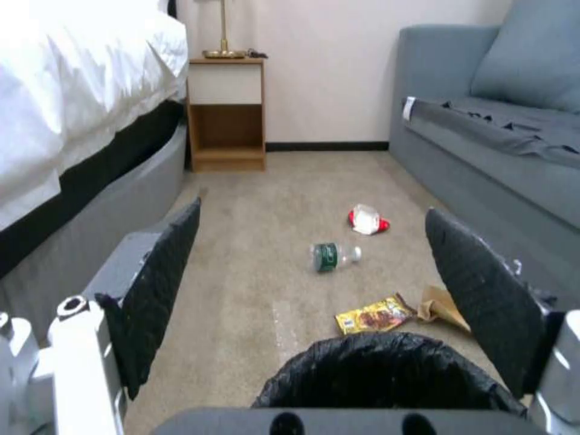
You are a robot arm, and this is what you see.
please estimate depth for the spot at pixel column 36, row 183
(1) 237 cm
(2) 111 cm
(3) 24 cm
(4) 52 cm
(4)
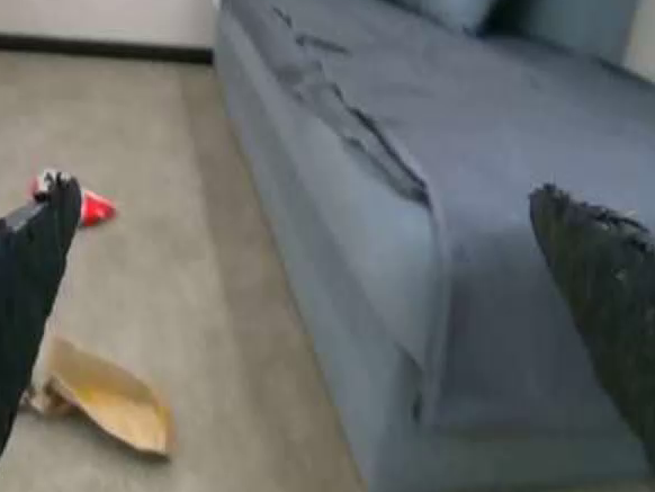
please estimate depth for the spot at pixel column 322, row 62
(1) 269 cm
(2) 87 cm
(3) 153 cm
(2)
